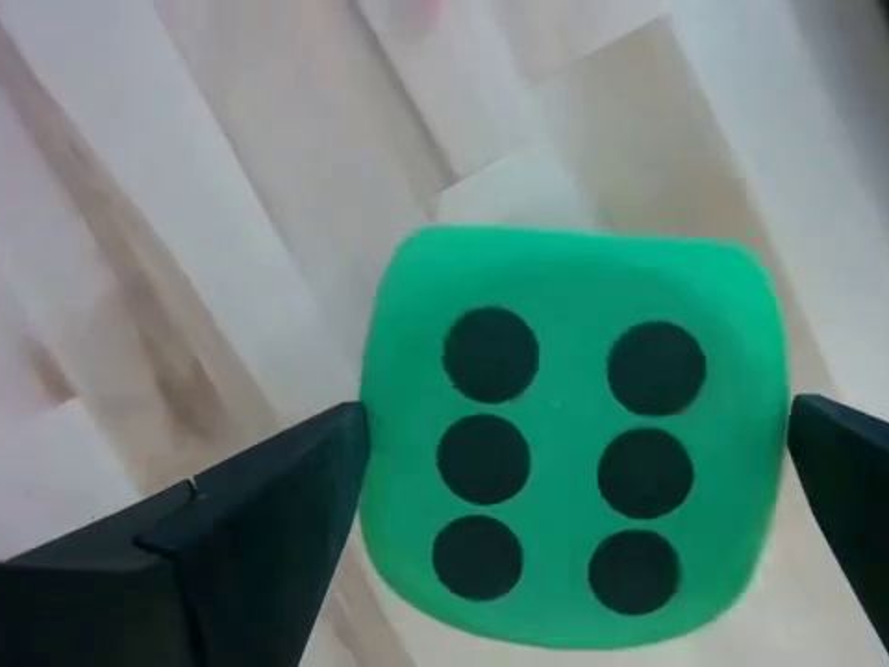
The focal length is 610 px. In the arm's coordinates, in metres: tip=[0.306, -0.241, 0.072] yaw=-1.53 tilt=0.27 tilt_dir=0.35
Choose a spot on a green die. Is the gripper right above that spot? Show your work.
Green die: pixel (573, 371)
Going straight down, the gripper lands at: (593, 434)
Gap right in the picture ≈ -0.004 m
Gap up in the picture ≈ 0.012 m
Picture right, in the arm's axes = (cos(yaw), sin(yaw)) = (cos(-1.53), sin(-1.53)) = (0.041, -0.999)
Picture up, in the arm's axes = (-sin(yaw), cos(yaw)) = (0.999, 0.041)
Move = gap right · picture right + gap up · picture up = -0.004 · (0.041, -0.999) + 0.012 · (0.999, 0.041) = (0.012, 0.004) m
Goal = tip + move = (0.306, -0.241) + (0.012, 0.004) = (0.318, -0.237) m
Distance to move = √(0.012² + 0.004²) = 0.013 m
Lined up (within 0.02 m)? 0.013 < 0.02, so yes
